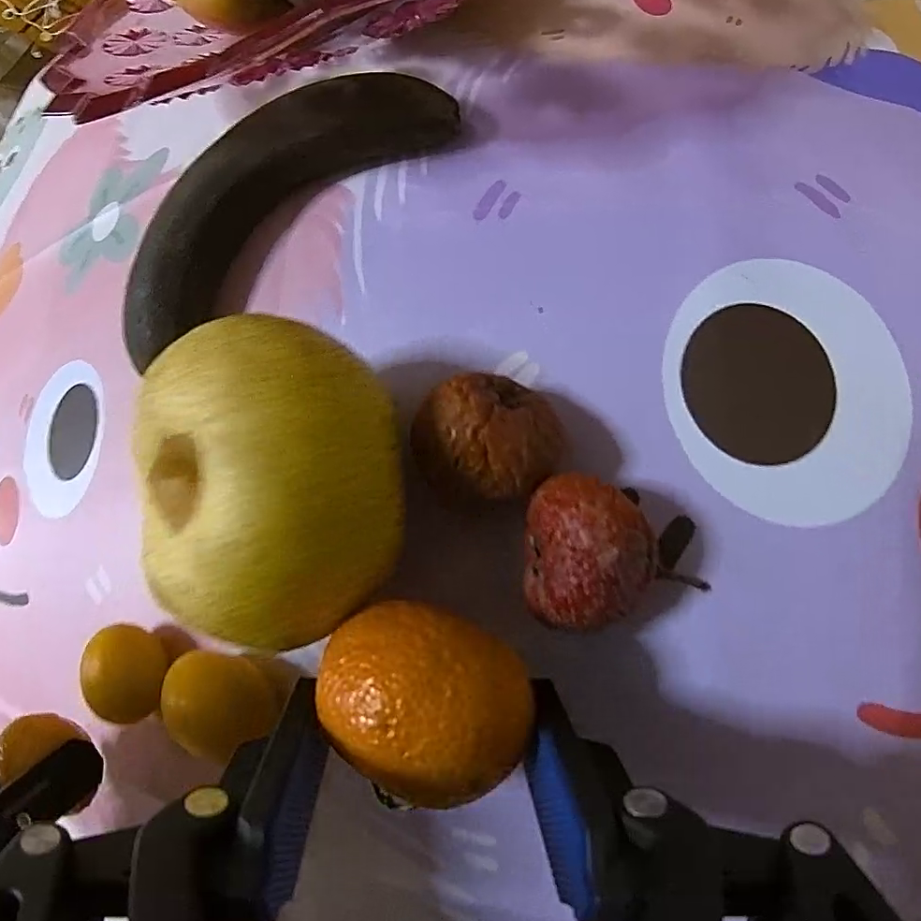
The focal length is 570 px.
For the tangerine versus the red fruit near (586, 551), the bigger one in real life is the tangerine.
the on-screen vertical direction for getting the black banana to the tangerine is down
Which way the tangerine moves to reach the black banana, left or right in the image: left.
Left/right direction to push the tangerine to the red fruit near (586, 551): right.
